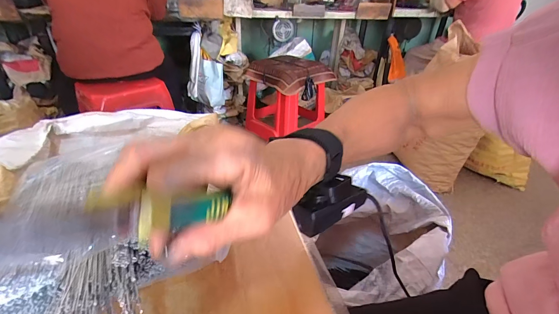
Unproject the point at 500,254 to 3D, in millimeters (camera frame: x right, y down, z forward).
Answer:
(878, 389, 1115)

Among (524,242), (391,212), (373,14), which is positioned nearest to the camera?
(391,212)

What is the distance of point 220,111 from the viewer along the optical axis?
6.366 feet

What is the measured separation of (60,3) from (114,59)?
251 mm

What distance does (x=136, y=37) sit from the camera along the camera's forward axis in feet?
3.923

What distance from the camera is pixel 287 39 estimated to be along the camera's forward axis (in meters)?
2.055

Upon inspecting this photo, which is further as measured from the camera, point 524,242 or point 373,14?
point 373,14

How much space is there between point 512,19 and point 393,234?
2193 millimetres

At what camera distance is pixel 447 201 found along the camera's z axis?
1.387m

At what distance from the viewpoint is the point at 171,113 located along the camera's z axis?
1.563 ft

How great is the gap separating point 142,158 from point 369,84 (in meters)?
2.298

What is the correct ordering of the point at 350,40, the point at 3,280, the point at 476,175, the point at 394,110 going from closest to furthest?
the point at 3,280
the point at 394,110
the point at 476,175
the point at 350,40

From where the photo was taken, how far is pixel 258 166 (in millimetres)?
169

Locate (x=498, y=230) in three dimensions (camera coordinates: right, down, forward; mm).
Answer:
(965, 326, 1237)

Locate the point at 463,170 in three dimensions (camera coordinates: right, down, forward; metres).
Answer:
(1.011, 0.074, 1.541)

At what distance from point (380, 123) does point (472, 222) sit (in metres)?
1.289

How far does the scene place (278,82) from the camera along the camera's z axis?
1.403 meters

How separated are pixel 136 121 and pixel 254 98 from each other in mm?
1251

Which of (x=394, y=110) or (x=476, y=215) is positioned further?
(x=476, y=215)

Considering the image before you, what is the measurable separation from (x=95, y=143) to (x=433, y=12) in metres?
2.343

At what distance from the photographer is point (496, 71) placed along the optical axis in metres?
0.236

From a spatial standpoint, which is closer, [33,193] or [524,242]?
[33,193]

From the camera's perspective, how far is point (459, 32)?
1.446 m
